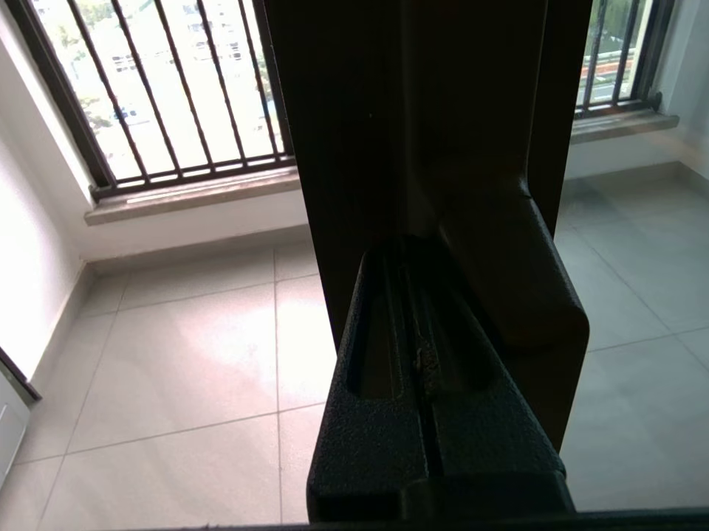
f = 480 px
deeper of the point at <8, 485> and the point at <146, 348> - The point at <146, 348>
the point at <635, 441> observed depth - 1.1 m
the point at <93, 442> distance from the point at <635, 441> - 1.4 m
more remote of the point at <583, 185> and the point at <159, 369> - The point at <583, 185>
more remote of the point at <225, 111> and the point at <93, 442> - The point at <225, 111>
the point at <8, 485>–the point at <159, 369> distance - 0.5 m
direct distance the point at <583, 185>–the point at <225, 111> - 1.5 m
